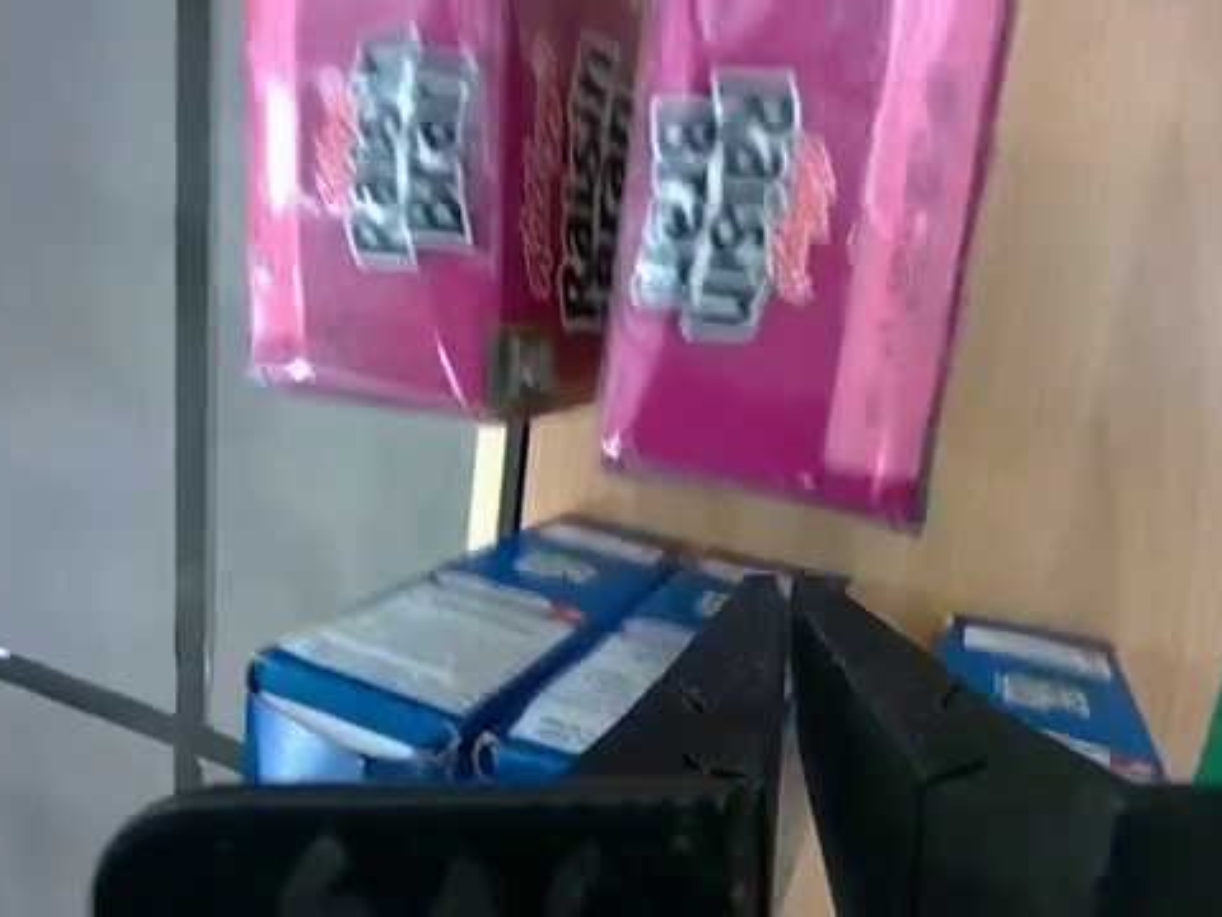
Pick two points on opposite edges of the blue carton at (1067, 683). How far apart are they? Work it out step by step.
Real size ≈ 5.0 cm
Edge pixels: (953, 622), (1146, 726)
Size in the image = √((1146 - 953)² + (726 - 622)²) = 219 px
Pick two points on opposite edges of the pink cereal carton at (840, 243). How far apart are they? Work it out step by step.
Real size ≈ 4.1 cm
Edge pixels: (626, 207), (963, 264)
Size in the image = √((963 - 626)² + (264 - 207)²) = 342 px
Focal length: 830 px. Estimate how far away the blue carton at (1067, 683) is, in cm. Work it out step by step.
Distance from the camera = focal length × real size / size in the image = 830 × 5.0 / 219 = 18.9 cm
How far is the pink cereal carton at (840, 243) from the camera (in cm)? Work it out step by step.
Distance from the camera = focal length × real size / size in the image = 830 × 4.1 / 342 = 10.0 cm
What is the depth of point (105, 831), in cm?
167.7
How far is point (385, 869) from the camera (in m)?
0.036
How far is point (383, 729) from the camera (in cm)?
12.7
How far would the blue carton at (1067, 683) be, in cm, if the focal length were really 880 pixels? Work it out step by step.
Distance from the camera = focal length × real size / size in the image = 880 × 5.0 / 219 = 20.1 cm
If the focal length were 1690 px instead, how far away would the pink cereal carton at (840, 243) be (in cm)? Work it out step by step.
Distance from the camera = focal length × real size / size in the image = 1690 × 4.1 / 342 = 20.3 cm
